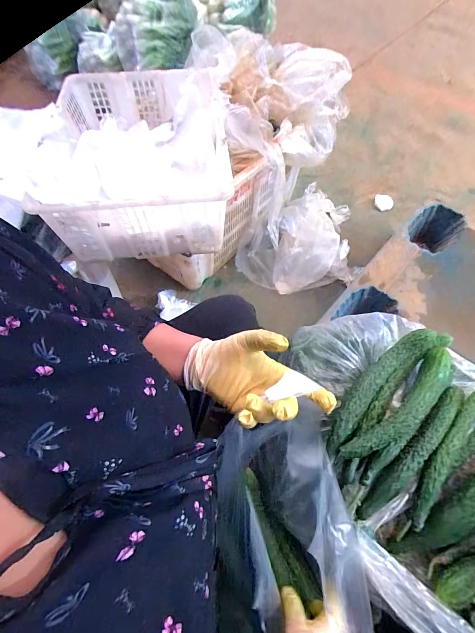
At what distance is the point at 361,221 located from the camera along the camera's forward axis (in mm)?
1209

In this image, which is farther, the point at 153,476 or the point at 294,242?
the point at 294,242

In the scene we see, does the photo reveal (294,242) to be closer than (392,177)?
Yes

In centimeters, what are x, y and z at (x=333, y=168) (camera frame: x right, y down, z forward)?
(42.6, -66.0, 135.4)

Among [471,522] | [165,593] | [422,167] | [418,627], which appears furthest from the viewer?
[422,167]

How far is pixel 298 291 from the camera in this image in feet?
3.43

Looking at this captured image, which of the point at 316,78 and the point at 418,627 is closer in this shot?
the point at 418,627

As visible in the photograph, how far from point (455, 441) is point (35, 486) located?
543mm

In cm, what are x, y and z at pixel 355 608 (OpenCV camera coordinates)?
(17.6, 43.6, 45.4)

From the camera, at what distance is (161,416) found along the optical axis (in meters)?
0.27

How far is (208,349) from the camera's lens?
37.4 cm

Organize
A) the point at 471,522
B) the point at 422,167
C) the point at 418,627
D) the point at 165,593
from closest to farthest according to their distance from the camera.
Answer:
the point at 165,593 → the point at 418,627 → the point at 471,522 → the point at 422,167

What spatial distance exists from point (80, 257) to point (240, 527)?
22.59 inches

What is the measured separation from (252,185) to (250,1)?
2.628 ft

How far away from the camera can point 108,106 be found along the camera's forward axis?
74.6 centimetres

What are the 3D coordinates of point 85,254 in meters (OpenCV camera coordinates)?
(-0.306, -0.125, 0.612)

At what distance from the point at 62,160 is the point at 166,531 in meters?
0.66

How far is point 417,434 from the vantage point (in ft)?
1.54

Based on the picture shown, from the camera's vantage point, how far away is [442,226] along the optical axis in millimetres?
1045

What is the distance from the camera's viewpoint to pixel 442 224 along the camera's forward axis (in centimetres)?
104.4

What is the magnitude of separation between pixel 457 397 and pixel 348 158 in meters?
1.23

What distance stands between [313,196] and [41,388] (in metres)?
1.17

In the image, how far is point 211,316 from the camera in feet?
1.76
